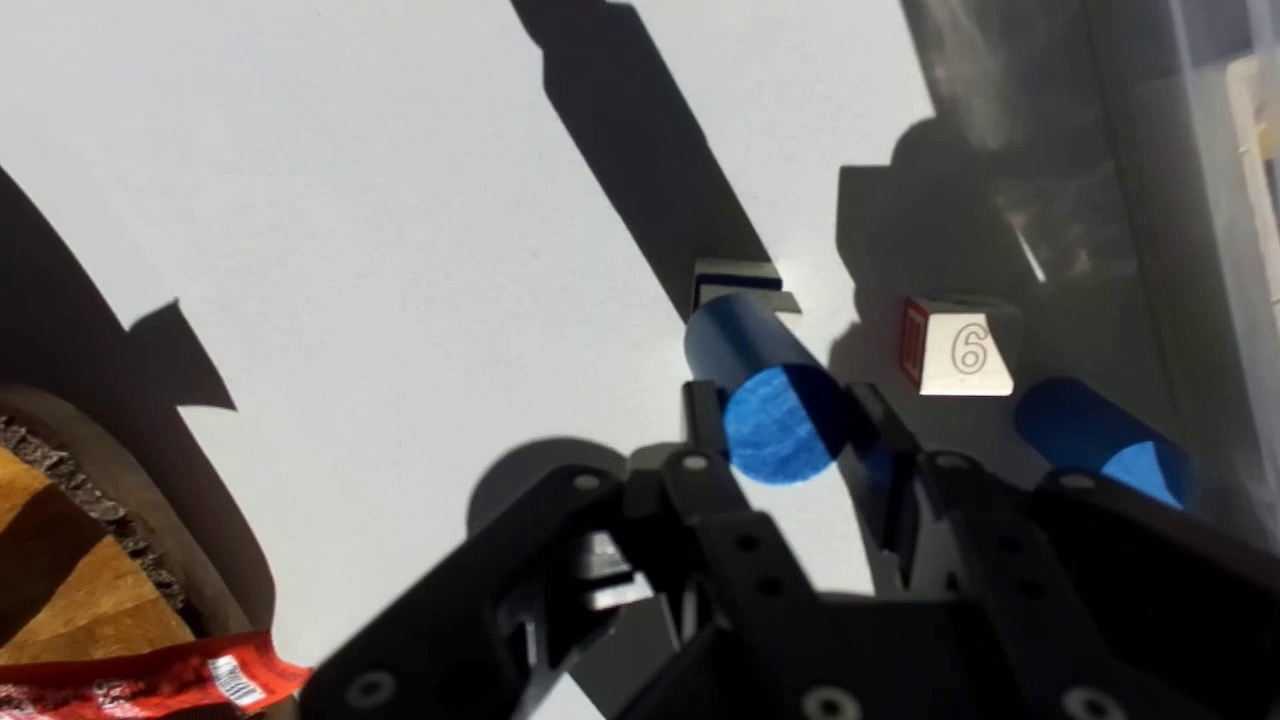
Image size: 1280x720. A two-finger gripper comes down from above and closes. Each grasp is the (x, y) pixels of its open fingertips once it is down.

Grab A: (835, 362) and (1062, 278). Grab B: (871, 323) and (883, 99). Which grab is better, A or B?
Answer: A

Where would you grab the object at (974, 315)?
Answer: [[871, 337], [1030, 330]]

